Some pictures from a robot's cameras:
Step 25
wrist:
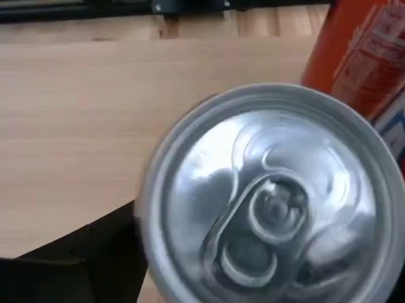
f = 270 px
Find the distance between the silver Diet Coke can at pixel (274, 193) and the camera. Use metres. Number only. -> 0.064
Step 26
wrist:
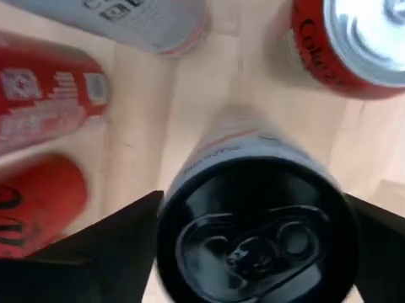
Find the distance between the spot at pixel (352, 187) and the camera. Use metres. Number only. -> 0.221
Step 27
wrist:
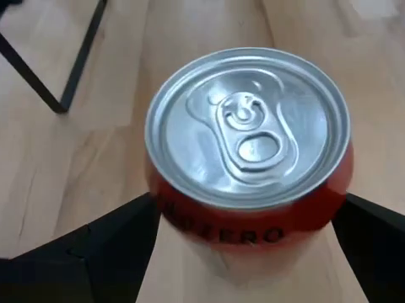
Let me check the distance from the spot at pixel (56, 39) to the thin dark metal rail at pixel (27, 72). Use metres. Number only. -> 0.124
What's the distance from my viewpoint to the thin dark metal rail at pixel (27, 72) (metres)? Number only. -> 0.230
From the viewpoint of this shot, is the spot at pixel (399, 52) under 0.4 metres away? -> yes
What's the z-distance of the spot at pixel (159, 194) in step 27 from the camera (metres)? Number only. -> 0.083
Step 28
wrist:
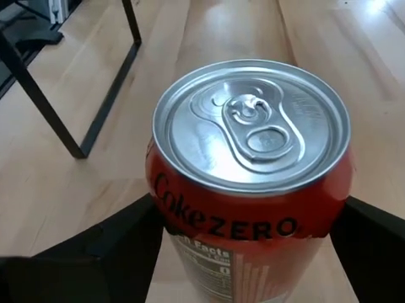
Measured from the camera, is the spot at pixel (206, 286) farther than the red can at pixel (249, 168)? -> yes
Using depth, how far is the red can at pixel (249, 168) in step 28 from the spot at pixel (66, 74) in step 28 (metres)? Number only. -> 0.342
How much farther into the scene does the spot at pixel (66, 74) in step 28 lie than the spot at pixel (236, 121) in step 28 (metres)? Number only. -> 0.265
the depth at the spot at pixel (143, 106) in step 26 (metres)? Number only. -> 0.221
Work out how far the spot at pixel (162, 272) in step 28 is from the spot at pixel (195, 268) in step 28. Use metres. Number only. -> 0.086
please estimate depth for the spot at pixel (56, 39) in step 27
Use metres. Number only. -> 0.331
